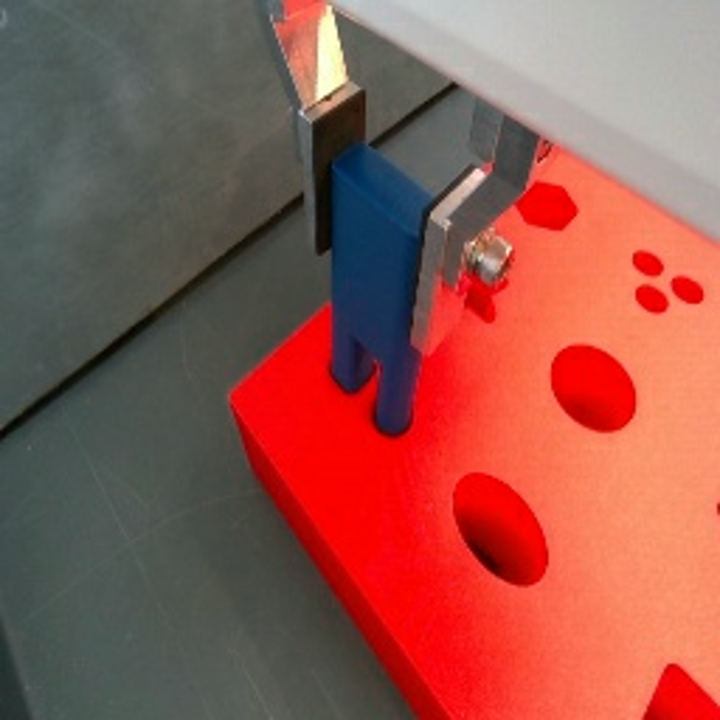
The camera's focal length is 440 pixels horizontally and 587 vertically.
Quick one: depth of the point at (88, 569), in centimetres? Round it. Spell it out.
twenty-one centimetres
Quick one: depth of the point at (133, 97), in centimetres? Round it. Spell it out.
twenty-seven centimetres
Quick one: depth of the point at (628, 375), in centimetres? Round it. Spell it out.
nineteen centimetres
Quick one: depth of the point at (631, 364), in centimetres? Round it. Spell it out.
nineteen centimetres
